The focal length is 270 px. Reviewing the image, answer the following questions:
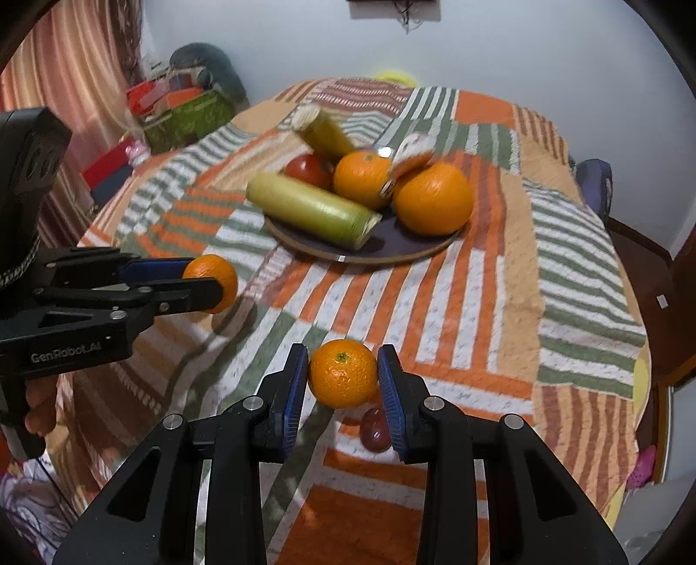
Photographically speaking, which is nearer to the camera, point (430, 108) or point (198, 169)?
point (198, 169)

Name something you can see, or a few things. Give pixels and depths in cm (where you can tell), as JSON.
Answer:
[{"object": "chair", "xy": [593, 182]}, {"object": "small dark-red fruit", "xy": [375, 429], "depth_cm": 12.2}]

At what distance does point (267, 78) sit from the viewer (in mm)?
1146

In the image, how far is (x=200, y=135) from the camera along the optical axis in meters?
1.199

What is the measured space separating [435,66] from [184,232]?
4.178 ft

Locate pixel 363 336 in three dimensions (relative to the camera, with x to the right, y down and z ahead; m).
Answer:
(0.015, 0.032, 0.173)

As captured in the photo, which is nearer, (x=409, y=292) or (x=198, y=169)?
(x=409, y=292)

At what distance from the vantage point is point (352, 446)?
129mm

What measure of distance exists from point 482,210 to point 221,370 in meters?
0.262

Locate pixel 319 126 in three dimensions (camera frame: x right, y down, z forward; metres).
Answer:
(-0.016, -0.129, 0.187)

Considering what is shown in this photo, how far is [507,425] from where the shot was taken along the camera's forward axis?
6.2 cm

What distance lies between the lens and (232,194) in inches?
11.10

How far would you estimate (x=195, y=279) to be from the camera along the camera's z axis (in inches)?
5.16

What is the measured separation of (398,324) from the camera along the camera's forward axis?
0.177 metres

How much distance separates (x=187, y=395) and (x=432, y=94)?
0.637 meters

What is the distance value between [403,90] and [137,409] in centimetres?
68.1

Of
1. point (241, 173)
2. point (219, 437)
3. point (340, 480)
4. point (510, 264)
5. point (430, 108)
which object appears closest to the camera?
point (219, 437)

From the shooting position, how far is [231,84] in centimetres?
112.8
